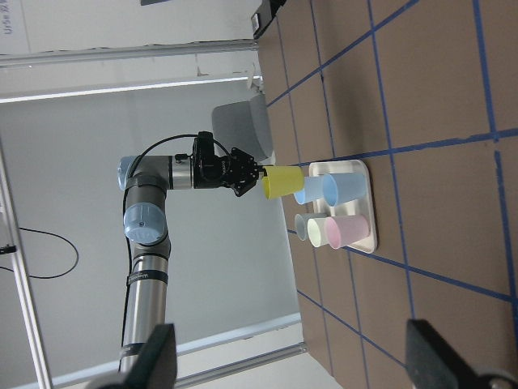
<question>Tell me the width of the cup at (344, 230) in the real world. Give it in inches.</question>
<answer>~2.5 in</answer>
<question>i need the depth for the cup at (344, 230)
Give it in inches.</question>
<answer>~33.3 in</answer>
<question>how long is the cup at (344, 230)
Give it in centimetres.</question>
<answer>~9.9 cm</answer>
